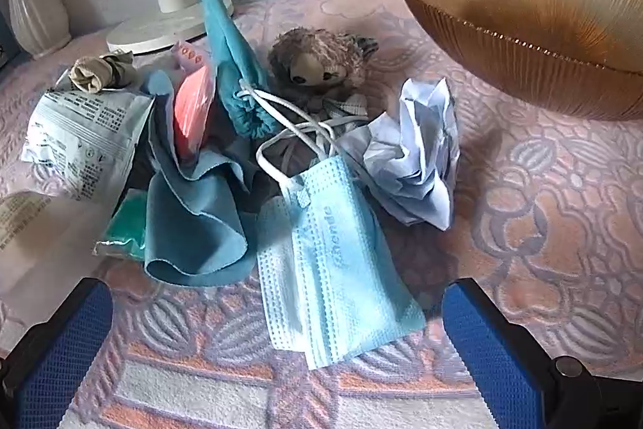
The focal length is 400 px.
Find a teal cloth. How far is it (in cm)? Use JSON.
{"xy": [200, 241], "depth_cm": 17.1}
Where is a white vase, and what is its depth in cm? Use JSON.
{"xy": [40, 24], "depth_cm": 49.8}
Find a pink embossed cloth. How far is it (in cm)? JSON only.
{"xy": [602, 235], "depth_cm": 14.7}
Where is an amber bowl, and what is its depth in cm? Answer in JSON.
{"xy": [556, 24], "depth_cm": 28.5}
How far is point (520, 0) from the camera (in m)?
0.304
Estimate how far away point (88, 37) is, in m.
0.502
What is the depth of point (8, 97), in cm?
42.9
